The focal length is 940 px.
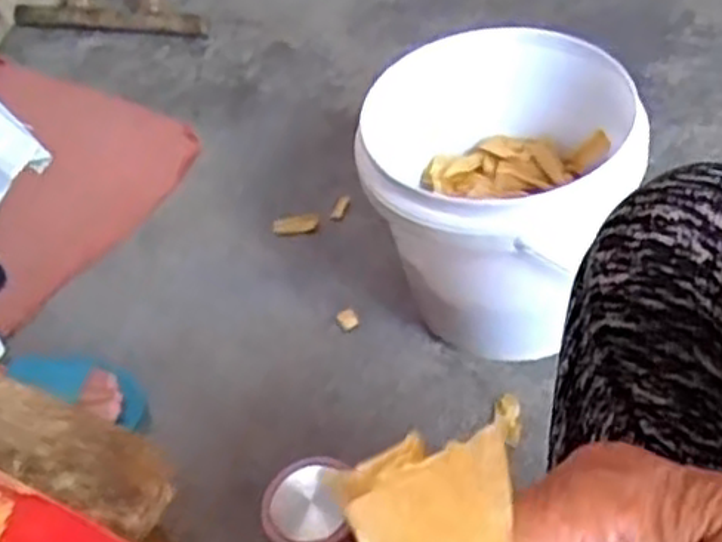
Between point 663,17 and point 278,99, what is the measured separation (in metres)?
0.532

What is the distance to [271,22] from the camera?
4.383 feet

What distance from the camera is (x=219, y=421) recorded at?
3.033 ft

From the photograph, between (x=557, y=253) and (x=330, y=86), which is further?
(x=330, y=86)

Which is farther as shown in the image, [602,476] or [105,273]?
[105,273]

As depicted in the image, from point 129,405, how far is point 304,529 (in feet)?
1.174

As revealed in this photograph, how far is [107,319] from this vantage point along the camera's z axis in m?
1.023

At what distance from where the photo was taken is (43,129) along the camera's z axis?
1.203m

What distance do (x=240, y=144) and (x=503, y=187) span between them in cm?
39.4

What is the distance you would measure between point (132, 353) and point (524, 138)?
1.490 feet

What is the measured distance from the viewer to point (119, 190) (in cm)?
115.4

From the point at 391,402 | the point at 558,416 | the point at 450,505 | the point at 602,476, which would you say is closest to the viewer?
the point at 450,505

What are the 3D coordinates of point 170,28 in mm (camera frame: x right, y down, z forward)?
(-266, -340, 1334)

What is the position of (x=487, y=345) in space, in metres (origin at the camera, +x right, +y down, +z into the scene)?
(0.121, 0.071, 0.901)

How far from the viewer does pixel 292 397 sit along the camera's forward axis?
91.8cm

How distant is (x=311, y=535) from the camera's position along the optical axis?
2.065ft

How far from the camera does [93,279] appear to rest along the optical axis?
1050mm

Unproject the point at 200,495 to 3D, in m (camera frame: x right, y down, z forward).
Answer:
(-0.142, 0.200, 0.883)

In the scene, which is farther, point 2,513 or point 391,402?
point 391,402

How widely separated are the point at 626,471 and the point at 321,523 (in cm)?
45.9

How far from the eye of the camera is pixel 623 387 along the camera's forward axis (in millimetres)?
435

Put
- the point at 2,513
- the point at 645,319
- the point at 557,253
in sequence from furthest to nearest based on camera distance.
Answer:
the point at 557,253 → the point at 645,319 → the point at 2,513

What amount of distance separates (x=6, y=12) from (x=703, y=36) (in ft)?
3.255
